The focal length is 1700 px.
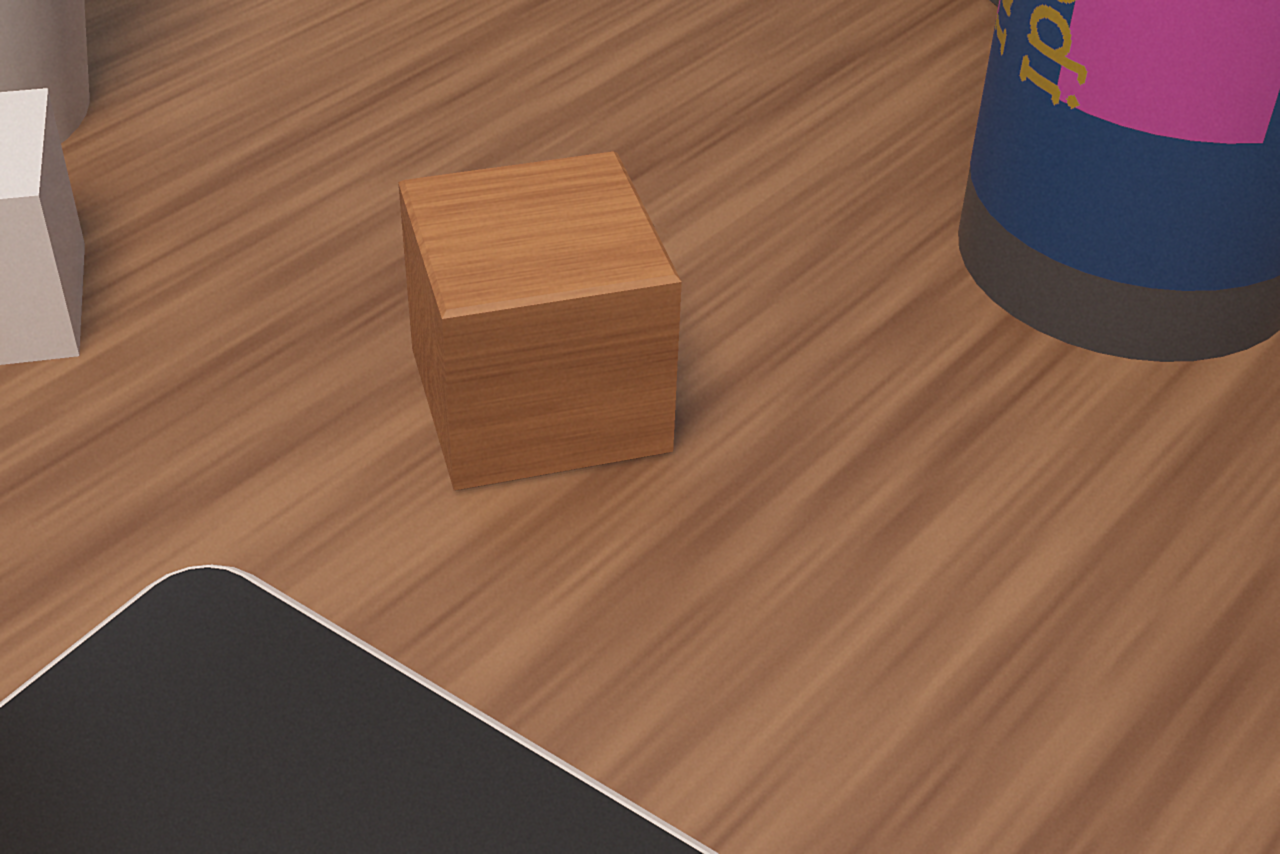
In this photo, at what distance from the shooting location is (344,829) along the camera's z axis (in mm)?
203

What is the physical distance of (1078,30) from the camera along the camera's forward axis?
256 mm

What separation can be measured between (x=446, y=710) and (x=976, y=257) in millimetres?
134

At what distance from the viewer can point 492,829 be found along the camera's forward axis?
0.668 feet

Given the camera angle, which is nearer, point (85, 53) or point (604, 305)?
point (604, 305)

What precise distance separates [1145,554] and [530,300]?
0.098 m

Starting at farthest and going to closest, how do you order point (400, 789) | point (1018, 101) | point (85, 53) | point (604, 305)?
point (85, 53)
point (1018, 101)
point (604, 305)
point (400, 789)

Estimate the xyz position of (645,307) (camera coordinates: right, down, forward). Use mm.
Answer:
(1, -17, 244)

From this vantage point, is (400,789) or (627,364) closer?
(400,789)

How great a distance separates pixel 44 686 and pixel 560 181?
0.341 ft

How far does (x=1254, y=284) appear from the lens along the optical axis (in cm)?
27.8

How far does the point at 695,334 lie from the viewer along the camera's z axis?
0.288 meters

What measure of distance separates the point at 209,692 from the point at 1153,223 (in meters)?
0.159

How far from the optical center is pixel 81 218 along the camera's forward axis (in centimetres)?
30.9

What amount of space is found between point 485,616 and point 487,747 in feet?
0.099

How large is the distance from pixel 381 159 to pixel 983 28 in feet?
0.446

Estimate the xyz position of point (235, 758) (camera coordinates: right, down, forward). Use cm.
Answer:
(-5.0, 4.1, 21.0)

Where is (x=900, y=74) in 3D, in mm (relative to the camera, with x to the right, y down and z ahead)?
(54, -73, 354)

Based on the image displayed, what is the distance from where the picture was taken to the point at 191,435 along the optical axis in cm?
26.6

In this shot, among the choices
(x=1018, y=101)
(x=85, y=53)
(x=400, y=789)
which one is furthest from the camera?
(x=85, y=53)

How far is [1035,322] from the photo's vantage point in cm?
29.0

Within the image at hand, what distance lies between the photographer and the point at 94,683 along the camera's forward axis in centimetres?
21.9
